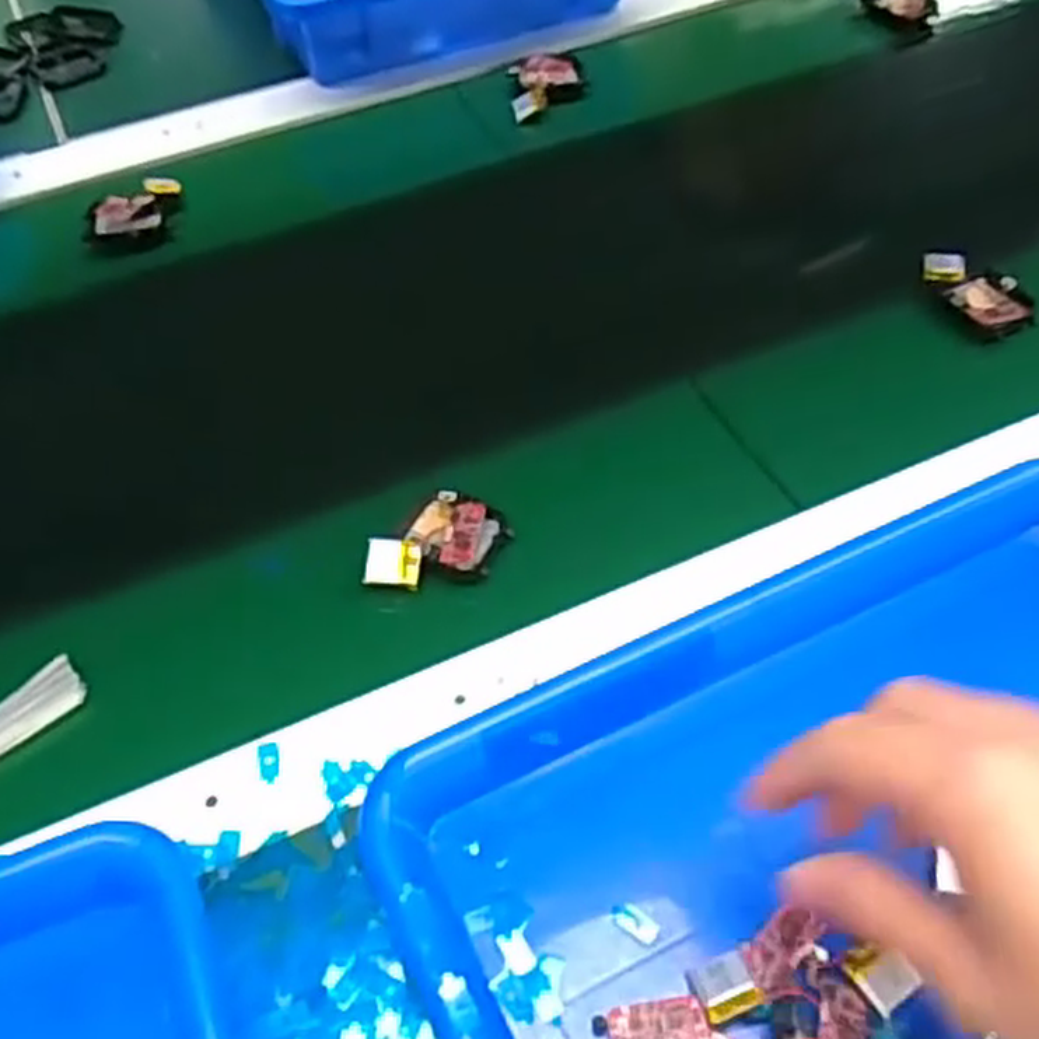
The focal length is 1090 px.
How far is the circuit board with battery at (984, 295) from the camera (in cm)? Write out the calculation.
Opposite edges: (931, 250), (1022, 327)
Physical size ~ 6.1 cm
Apparent size = sqrt((1022 - 931)**2 + (327 - 250)**2) = 119 px
Depth = focal length * physical size / apparent size = 1090 * 6.1 / 119 = 55.9 cm
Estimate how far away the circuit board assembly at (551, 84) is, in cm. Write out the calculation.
Opposite edges: (509, 104), (583, 70)
Physical size ~ 5.0 cm
Apparent size = sqrt((583 - 509)**2 + (104 - 70)**2) = 81 px
Depth = focal length * physical size / apparent size = 1090 * 5.0 / 81 = 67.3 cm
